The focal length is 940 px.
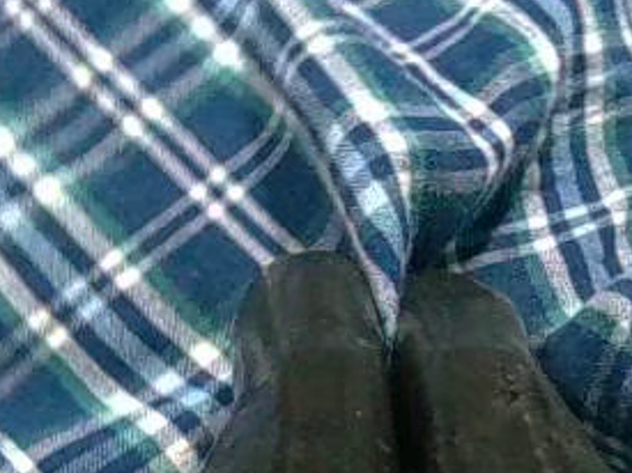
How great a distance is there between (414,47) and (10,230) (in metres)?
0.062

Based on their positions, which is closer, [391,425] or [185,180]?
[391,425]

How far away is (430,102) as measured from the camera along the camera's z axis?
11.5cm

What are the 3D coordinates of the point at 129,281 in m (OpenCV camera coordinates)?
(-0.024, 0.006, 0.121)

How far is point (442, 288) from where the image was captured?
0.280 ft

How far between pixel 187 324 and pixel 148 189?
0.021 m

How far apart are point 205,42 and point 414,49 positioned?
3.0 cm

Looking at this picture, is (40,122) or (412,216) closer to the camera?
(412,216)

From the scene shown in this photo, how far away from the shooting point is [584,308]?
10.7 centimetres

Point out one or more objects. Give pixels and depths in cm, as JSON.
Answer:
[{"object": "checked cloth", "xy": [148, 175], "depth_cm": 12.7}]

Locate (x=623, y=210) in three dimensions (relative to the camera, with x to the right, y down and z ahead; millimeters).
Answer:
(42, -4, 125)

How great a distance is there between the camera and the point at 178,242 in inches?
4.74

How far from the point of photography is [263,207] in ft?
0.382

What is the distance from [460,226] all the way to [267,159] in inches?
1.04

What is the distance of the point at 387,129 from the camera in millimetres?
105

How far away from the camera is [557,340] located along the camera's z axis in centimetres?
10.4

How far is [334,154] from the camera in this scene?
4.14 inches

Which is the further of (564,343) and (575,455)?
(564,343)
